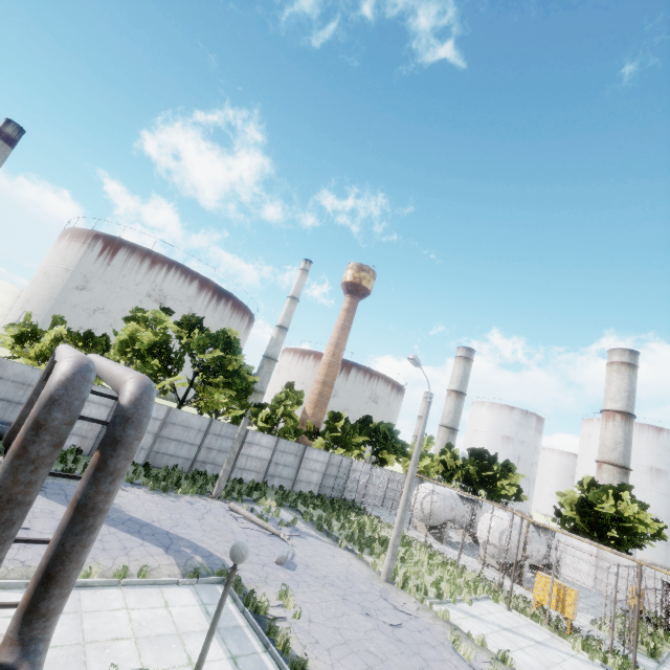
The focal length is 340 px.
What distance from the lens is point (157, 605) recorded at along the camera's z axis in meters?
8.68

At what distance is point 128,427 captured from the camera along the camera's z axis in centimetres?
557

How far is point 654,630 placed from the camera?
20.6 metres

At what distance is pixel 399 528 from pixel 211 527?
861cm

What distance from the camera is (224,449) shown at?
23.7m

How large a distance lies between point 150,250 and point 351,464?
71.1 metres

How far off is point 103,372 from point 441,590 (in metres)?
18.1

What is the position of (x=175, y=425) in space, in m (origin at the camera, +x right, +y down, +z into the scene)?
(-10.28, 5.83, 21.58)

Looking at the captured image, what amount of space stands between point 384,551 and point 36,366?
22.0 m

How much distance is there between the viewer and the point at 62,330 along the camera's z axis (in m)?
20.1

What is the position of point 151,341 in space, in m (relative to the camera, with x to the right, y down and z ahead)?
(-11.89, 0.44, 21.67)

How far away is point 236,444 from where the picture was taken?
1964 cm

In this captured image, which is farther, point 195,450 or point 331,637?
point 195,450

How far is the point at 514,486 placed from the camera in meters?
40.6

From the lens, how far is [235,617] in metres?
9.27

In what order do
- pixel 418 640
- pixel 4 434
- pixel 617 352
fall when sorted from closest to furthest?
pixel 418 640
pixel 4 434
pixel 617 352

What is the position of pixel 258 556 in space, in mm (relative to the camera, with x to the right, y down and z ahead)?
(-3103, 8928, 13508)

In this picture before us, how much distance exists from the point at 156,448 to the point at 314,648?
16.0 m

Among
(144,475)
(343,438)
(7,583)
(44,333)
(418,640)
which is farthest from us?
(343,438)

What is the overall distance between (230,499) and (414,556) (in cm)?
1187

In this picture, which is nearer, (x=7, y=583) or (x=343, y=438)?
(x=7, y=583)

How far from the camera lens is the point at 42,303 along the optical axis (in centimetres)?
7294

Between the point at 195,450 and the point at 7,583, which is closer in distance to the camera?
the point at 7,583
